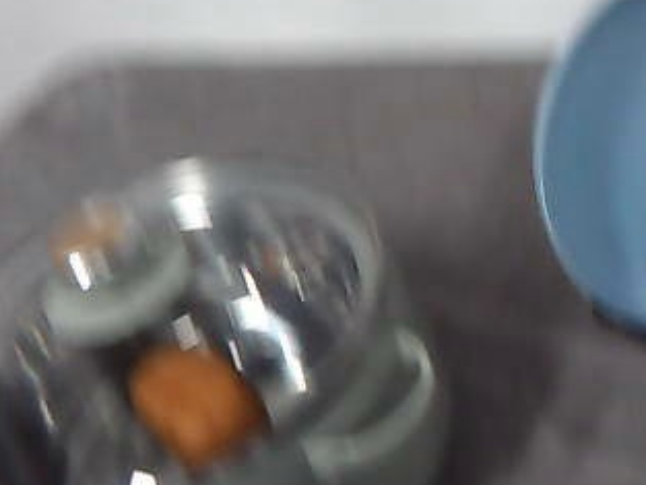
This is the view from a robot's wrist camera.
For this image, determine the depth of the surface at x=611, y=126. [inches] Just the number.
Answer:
19
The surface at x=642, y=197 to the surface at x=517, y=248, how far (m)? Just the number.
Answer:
0.14
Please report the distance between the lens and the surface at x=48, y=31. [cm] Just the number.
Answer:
115
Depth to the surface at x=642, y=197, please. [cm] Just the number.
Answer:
50
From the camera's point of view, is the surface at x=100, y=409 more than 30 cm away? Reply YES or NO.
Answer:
YES
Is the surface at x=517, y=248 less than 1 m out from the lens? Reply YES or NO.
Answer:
YES
